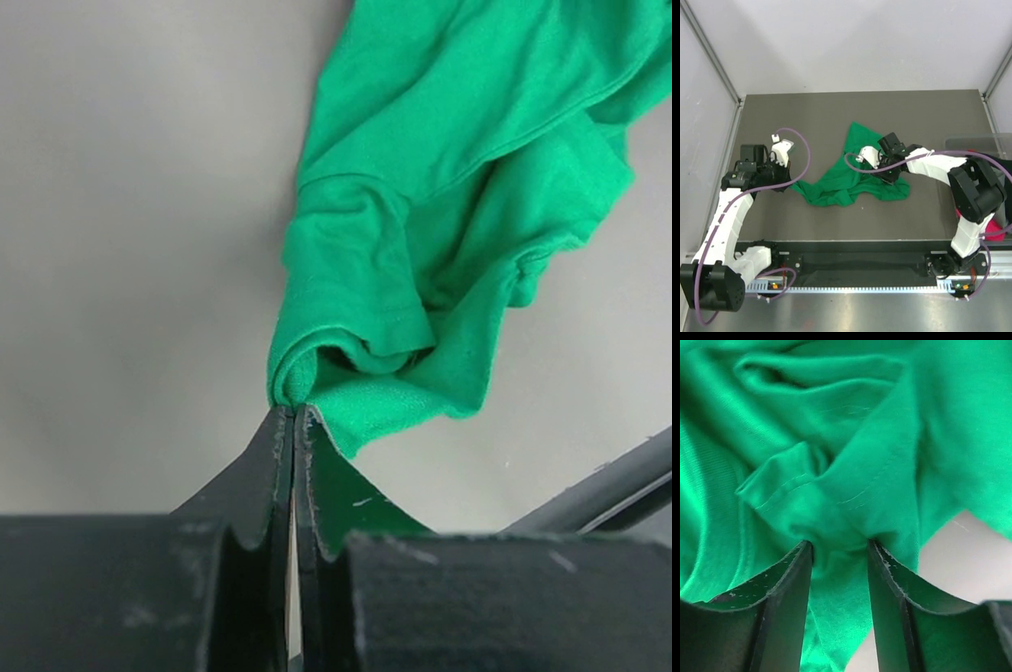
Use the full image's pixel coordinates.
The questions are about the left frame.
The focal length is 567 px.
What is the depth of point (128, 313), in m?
0.266
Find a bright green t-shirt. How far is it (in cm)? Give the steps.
Pixel: (457, 188)
Edges: (326, 63), (569, 249)
Size in the image = √((569 − 326)² + (249 − 63)²) = 306 px
Real size ≈ 13.9 cm
Distance = focal length × real size ÷ size in the image = 567 × 13.9 ÷ 306 = 25.8 cm
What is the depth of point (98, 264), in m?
0.261
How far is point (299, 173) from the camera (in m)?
0.262
